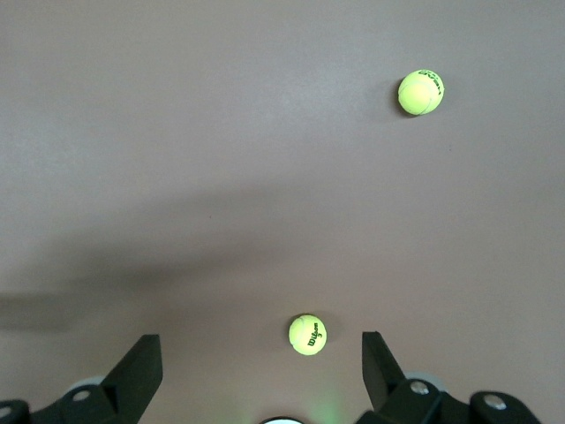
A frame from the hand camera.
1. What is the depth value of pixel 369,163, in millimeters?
roughly 586 millimeters
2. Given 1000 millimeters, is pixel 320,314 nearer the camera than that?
yes
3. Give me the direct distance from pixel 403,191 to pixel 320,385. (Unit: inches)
roughly 16 inches
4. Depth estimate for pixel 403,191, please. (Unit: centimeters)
roughly 60 centimeters
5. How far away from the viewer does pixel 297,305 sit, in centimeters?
roughly 64 centimeters
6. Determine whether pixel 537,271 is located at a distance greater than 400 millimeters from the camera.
yes
